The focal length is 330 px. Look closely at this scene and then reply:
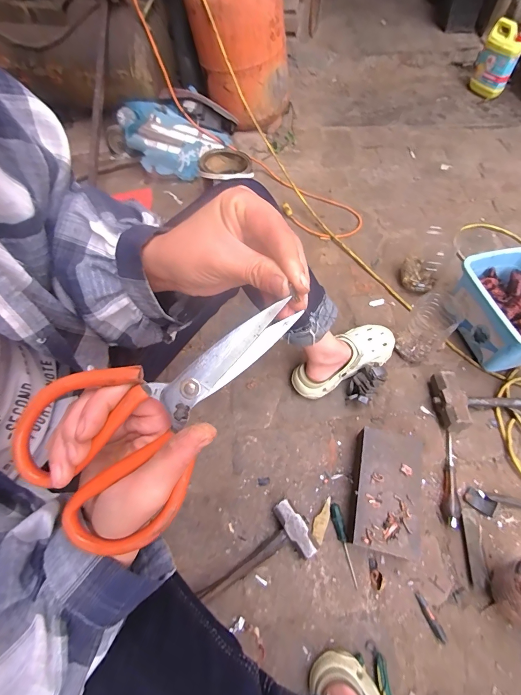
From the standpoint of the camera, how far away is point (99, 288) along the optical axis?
11.24 inches

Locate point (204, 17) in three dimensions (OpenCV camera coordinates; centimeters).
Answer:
(-16.3, -96.8, 98.3)

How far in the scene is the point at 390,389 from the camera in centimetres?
80.9

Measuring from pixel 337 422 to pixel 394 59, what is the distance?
159.0cm

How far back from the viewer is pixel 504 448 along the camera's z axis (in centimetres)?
72.9

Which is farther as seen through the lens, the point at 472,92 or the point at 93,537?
the point at 472,92

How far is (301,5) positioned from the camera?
51.43 inches

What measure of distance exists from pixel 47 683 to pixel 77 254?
29.1 cm

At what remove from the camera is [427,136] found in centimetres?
132.2

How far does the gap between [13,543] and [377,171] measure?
1400mm

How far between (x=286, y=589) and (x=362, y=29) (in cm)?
219.4

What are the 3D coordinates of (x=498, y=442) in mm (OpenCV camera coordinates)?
(523, 209, 735)

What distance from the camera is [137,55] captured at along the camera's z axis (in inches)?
42.06

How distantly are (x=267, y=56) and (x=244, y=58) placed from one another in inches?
3.62

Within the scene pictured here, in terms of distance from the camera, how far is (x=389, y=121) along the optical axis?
136.7 centimetres

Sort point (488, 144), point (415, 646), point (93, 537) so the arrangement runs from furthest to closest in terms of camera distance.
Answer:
point (488, 144) > point (415, 646) > point (93, 537)

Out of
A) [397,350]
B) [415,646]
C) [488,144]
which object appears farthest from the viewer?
[488,144]

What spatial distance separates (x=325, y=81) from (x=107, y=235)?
1680 mm

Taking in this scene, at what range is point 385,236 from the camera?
1.050 metres

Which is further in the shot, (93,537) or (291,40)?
(291,40)

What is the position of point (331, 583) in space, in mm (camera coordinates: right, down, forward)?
(131, 435, 618)

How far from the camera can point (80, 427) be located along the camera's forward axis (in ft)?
0.659

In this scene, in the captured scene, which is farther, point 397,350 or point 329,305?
point 397,350
